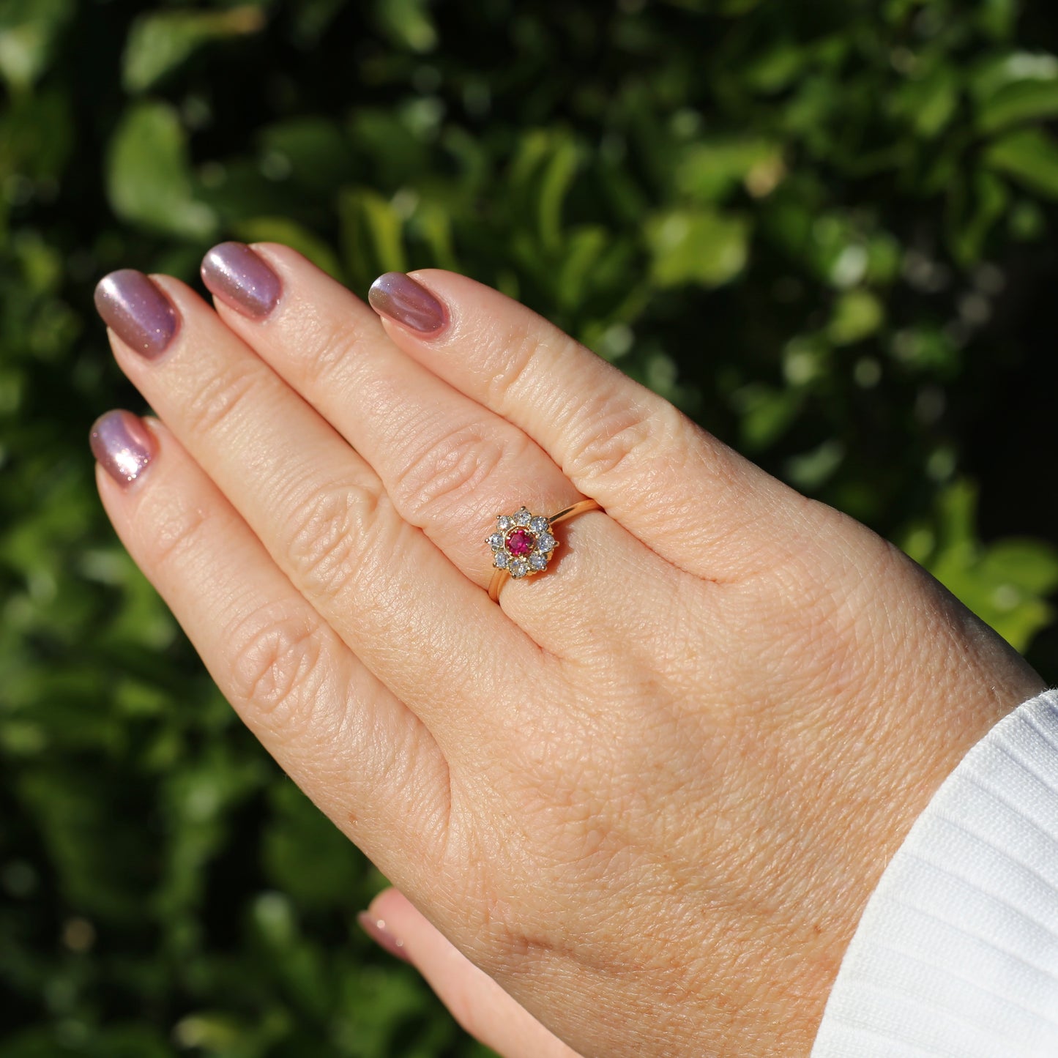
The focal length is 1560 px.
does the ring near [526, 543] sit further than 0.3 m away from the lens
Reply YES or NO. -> NO
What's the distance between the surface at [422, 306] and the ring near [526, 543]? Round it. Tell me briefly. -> Approximately 0.04 m.
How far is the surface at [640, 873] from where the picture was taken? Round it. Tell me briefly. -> 0.21 m or so.
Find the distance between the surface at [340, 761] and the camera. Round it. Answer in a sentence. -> I'd say 0.23 m.
